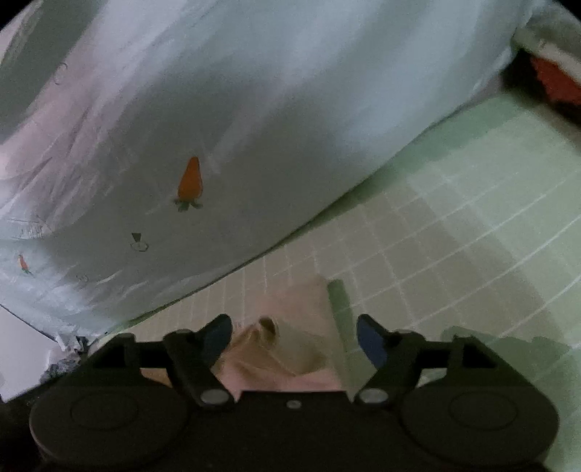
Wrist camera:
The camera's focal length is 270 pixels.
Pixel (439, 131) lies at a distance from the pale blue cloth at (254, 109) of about 26.2 cm.
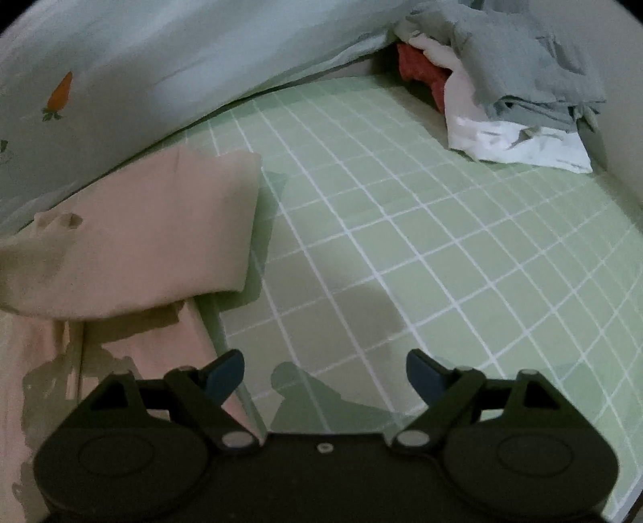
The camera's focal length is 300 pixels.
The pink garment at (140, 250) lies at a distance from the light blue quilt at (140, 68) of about 23.1 cm.
